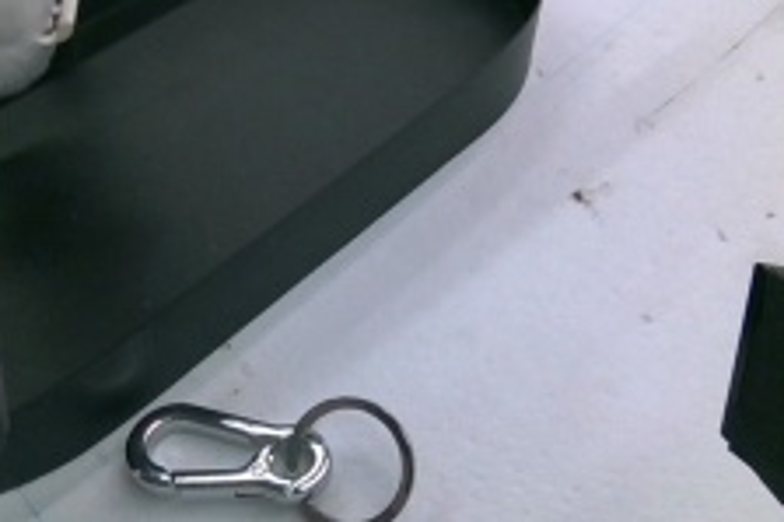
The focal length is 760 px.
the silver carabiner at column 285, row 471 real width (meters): 0.019
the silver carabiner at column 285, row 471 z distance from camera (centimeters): 17.5
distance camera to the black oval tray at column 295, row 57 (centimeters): 27.8
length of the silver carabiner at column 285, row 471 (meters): 0.048
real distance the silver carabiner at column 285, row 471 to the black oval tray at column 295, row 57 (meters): 0.159
